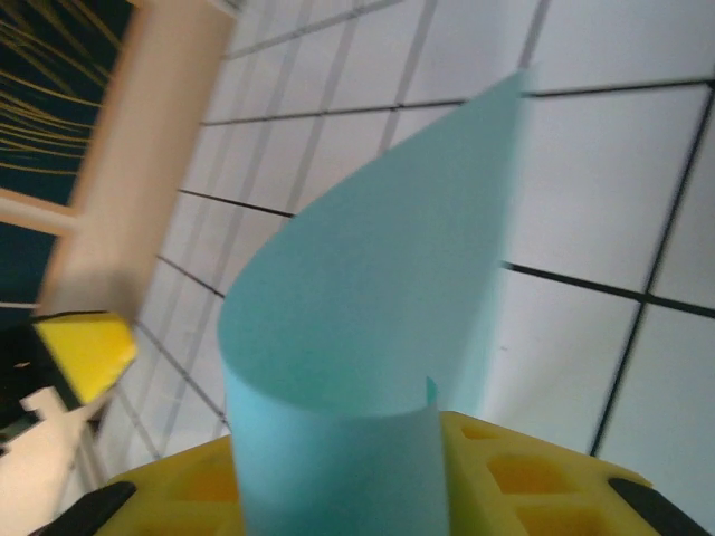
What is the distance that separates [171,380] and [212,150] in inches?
11.75

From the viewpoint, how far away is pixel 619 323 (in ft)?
0.642

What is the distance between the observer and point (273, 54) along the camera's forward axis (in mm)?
519

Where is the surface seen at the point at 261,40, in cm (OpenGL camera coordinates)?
(-12.0, 29.3, -55.3)

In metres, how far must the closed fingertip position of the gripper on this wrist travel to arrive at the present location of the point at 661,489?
0.151

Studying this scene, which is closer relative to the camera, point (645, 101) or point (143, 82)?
point (645, 101)

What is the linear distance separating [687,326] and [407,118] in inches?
8.83

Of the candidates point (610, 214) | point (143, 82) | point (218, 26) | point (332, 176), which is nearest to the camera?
point (610, 214)

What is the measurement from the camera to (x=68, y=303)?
0.657m

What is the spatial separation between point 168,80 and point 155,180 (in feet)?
0.505

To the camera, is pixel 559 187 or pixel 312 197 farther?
pixel 312 197

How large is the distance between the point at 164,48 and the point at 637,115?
2.228ft

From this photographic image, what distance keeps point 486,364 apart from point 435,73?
0.688ft

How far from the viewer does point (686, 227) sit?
0.186 meters

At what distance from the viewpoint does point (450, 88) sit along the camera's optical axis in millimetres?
302

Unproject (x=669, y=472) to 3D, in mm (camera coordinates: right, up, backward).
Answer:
(123, -79, -172)

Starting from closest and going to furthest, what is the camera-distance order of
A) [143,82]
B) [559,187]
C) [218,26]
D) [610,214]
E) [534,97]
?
1. [610,214]
2. [559,187]
3. [534,97]
4. [143,82]
5. [218,26]

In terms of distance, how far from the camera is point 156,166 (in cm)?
69.3

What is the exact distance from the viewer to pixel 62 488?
2.318 ft

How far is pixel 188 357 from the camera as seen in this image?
1.623ft

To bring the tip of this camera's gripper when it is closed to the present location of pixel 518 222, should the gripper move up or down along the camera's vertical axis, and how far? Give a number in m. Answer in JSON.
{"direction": "up", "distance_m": 0.062}

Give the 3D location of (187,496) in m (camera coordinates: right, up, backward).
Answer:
(-0.026, -0.034, -0.067)

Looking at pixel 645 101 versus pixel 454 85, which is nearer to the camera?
pixel 645 101

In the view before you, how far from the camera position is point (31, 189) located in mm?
602

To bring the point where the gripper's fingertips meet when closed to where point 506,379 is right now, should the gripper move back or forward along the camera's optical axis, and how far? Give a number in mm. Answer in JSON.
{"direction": "forward", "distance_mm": 134}

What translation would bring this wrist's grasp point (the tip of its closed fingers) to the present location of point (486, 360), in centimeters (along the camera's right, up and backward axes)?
(6.8, -1.3, -14.4)

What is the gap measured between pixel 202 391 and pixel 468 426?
0.425m
